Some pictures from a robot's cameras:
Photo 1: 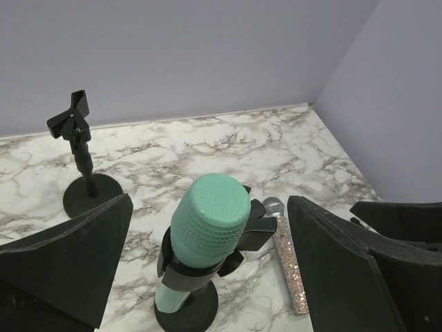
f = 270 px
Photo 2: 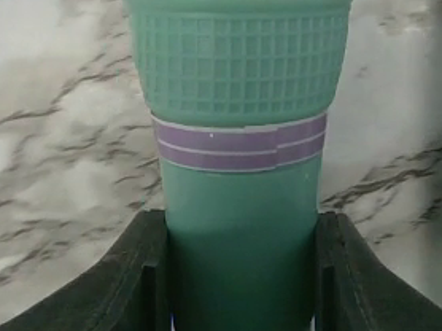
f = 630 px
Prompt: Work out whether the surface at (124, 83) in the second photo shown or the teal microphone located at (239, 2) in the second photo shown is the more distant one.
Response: The surface at (124, 83) in the second photo shown.

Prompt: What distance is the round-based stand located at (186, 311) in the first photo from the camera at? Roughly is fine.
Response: 45 cm.

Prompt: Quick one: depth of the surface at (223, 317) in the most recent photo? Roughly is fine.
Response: 13 cm.

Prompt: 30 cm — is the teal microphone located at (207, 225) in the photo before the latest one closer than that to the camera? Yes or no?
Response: Yes.

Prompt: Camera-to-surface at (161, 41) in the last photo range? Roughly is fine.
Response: 11 cm.

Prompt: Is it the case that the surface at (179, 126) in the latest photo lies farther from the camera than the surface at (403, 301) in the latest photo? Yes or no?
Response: Yes.

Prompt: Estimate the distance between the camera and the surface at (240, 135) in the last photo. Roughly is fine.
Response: 12 cm.

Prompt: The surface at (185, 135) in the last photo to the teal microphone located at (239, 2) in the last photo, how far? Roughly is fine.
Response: 3 cm.

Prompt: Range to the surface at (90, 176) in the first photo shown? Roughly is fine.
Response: 46 cm.

